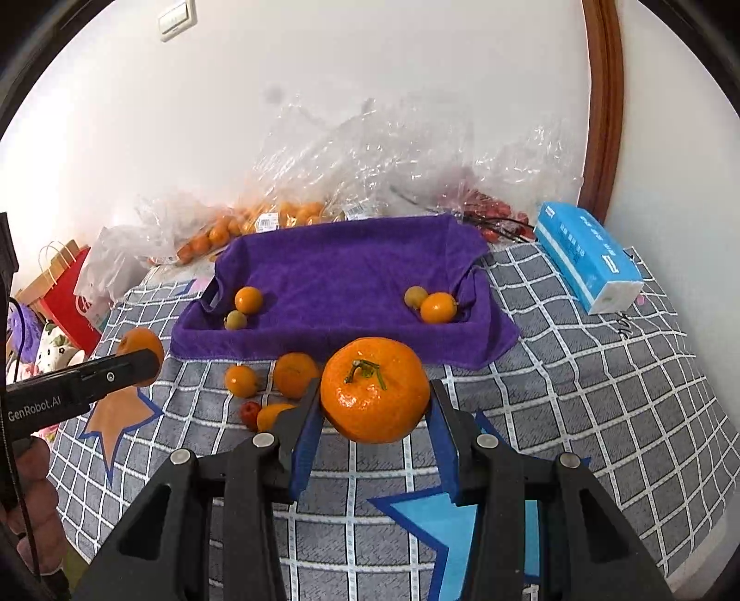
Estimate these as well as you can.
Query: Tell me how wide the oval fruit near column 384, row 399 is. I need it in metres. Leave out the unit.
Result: 0.042
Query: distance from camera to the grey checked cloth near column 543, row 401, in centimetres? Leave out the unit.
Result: 20.1
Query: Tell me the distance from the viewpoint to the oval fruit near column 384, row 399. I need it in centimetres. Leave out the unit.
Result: 9.8
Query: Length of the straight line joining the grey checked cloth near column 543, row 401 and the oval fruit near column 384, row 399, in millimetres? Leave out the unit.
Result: 177
